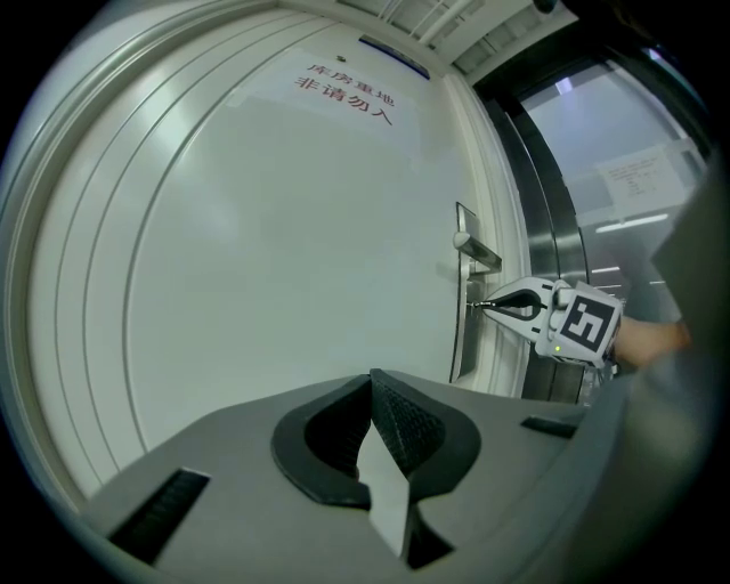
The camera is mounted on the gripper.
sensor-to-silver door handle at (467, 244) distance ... 7 in
